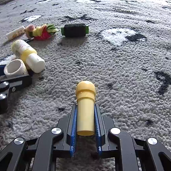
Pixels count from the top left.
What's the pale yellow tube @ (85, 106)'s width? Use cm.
1.5 centimeters
